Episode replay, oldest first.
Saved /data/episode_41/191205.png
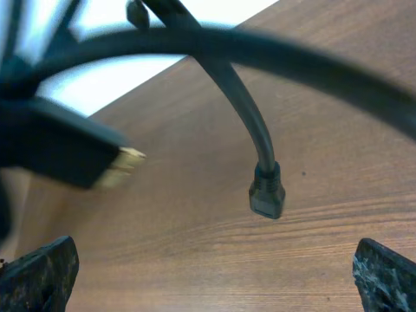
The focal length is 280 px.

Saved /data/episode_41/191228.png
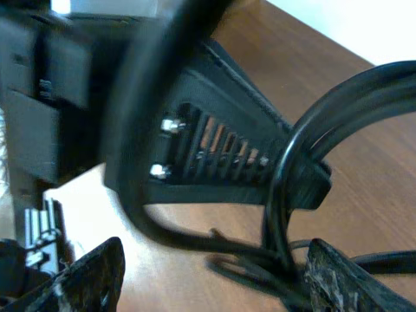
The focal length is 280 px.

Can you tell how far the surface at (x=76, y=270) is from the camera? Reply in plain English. Depth: 7.1 cm.
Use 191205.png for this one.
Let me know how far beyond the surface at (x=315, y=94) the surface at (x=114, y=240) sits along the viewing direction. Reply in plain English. 18.8 cm behind.
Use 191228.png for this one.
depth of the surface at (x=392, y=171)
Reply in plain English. 45.5 cm or so.
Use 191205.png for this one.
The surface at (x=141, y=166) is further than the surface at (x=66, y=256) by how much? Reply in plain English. Looks like 52.7 cm.
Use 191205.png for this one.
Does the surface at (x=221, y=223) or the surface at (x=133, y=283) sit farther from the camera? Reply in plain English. The more distant is the surface at (x=133, y=283).
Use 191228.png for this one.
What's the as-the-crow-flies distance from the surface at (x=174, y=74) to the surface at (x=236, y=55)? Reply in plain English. I'd say 70.6 cm.
